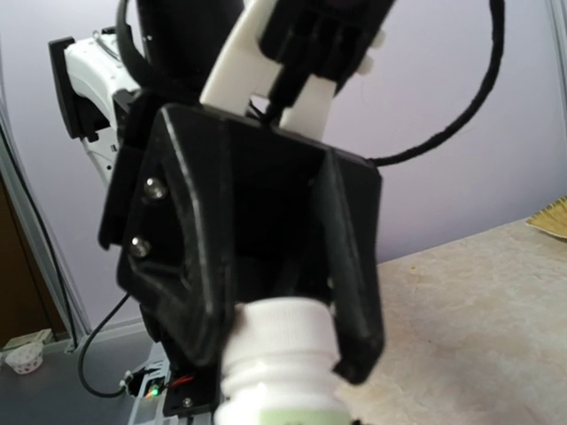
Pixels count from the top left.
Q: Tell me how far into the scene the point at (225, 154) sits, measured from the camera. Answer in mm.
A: Approx. 130 millimetres
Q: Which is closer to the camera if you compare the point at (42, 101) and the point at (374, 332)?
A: The point at (374, 332)
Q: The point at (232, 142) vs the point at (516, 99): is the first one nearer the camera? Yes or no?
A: Yes
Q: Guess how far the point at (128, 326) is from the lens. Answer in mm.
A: Approx. 785 millimetres
